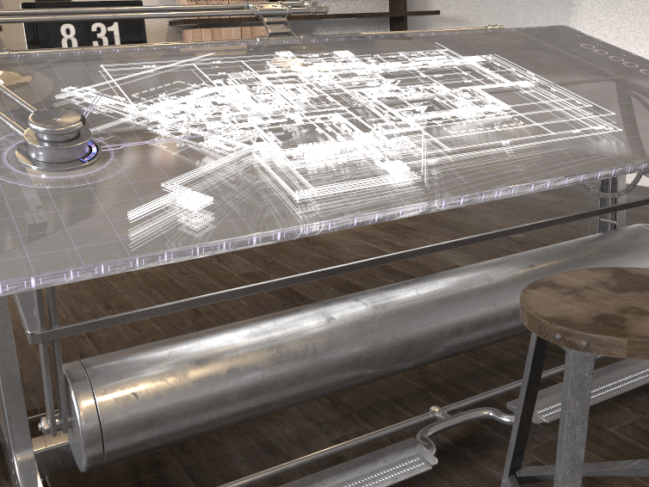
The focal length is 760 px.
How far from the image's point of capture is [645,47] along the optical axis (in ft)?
19.3

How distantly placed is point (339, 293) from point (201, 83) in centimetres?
126

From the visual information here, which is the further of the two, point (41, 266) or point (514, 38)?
point (514, 38)

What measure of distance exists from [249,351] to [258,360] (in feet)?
0.08

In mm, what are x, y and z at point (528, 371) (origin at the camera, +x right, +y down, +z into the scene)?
(334, 209, 1243)

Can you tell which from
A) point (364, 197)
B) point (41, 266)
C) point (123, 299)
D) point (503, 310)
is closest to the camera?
point (41, 266)

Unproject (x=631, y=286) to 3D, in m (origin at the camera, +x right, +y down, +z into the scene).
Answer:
(0.47, 0.07, 1.15)

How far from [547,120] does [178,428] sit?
1.05 m

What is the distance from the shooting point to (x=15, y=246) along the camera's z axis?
3.57ft

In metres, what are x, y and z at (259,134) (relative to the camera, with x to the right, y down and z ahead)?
(-0.13, -0.21, 1.50)

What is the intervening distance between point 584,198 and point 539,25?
281cm

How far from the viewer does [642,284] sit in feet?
3.80

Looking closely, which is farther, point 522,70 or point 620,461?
point 522,70

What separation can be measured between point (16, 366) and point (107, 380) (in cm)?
25

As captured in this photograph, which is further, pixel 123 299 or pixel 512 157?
pixel 123 299

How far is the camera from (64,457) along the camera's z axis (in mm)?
1587

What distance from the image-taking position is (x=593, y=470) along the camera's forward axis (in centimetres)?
132

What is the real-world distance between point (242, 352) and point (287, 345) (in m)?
0.09

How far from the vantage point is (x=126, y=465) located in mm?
1739

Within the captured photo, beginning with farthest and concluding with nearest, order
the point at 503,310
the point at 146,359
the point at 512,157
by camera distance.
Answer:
the point at 503,310, the point at 512,157, the point at 146,359

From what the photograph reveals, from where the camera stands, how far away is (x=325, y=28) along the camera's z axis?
5404 millimetres

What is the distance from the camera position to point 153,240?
1134mm

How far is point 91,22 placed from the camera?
4.21m
